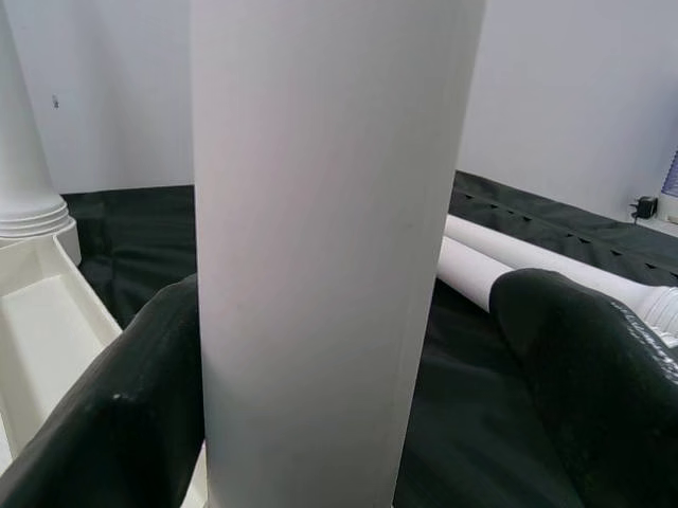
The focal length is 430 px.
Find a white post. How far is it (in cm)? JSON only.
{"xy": [331, 103], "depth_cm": 5.1}
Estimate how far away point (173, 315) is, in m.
0.069
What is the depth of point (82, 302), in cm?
26.1
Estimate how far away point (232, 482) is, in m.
0.072
